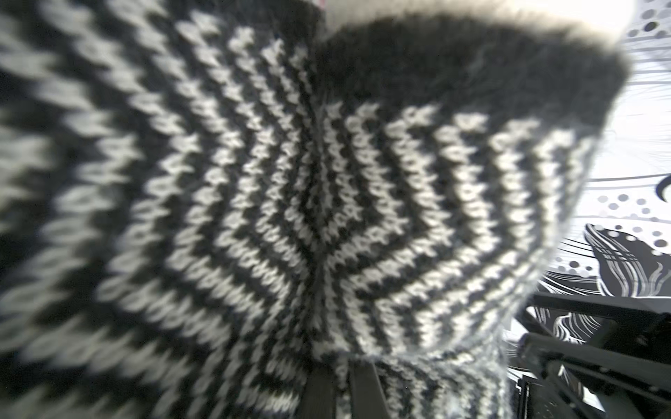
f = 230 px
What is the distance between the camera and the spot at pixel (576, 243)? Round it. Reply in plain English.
I'd estimate 21 in.
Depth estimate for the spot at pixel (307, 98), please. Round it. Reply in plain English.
It's roughly 3 in from the lens.
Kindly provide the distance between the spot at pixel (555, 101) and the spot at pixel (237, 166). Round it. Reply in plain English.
Around 3 in.
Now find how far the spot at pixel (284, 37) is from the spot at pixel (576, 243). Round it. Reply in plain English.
Close to 29 in.
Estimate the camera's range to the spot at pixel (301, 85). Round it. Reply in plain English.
The camera is 3 in from the spot at pixel (301, 85).
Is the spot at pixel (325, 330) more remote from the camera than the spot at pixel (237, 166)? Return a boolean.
True
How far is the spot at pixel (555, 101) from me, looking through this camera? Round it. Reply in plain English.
Estimated at 2 in.
